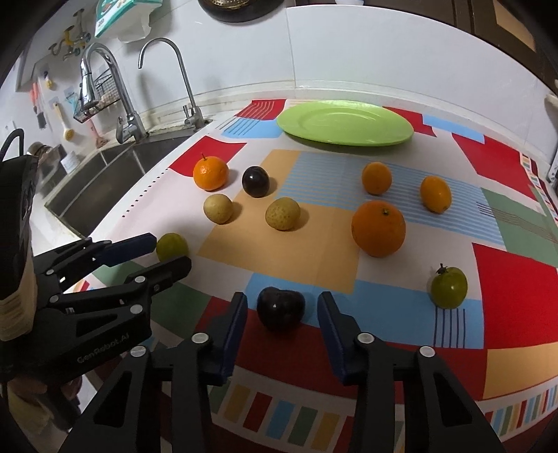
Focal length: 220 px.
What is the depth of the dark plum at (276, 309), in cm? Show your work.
Actual span ≈ 2.7 cm
Edges: (256, 306), (303, 315)
Span in pixels = √((303 − 256)² + (315 − 306)²) = 48 px
Depth = focal length × actual span / span in pixels = 220 × 2.7 / 48 = 12.4 cm
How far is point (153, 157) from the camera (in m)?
0.456
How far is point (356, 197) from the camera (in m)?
0.192
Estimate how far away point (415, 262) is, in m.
0.141
